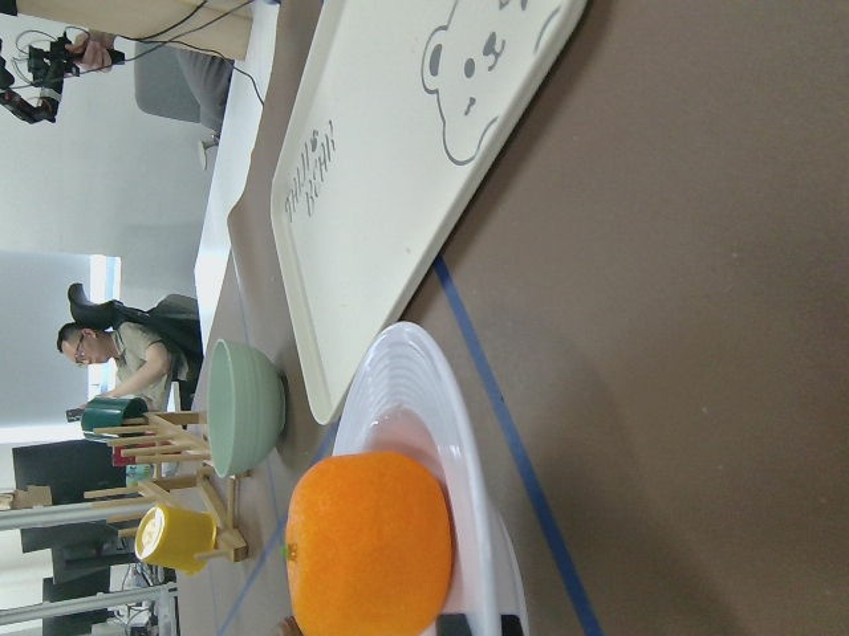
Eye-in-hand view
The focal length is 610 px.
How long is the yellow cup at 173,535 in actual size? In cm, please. 9.4
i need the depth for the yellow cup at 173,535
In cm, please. 71.1
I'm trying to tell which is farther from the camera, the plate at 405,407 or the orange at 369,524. plate
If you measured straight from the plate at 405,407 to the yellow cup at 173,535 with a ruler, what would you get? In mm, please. 601
